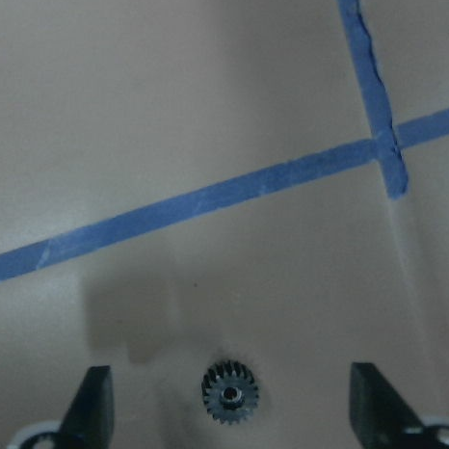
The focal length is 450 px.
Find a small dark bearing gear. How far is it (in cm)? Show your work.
Pixel: (228, 385)
Endpoints: (218, 363), (240, 420)
Size in pixels = √((240 − 218)² + (420 − 363)²) = 61 px
Real size ≈ 2.3 cm
Depth = focal length × real size ÷ size in pixels = 450 × 2.3 ÷ 61 = 17.0 cm
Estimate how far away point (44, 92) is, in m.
0.167
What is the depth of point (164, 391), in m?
0.180
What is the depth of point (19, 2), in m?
0.163
